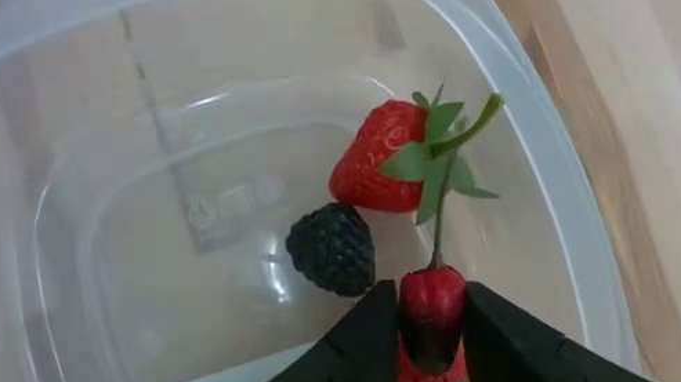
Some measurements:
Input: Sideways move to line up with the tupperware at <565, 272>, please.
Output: Right by 4.7 cm.
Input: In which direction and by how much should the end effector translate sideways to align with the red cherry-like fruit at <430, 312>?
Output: Left by 0.3 cm.
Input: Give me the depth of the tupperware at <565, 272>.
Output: 15.3 cm.
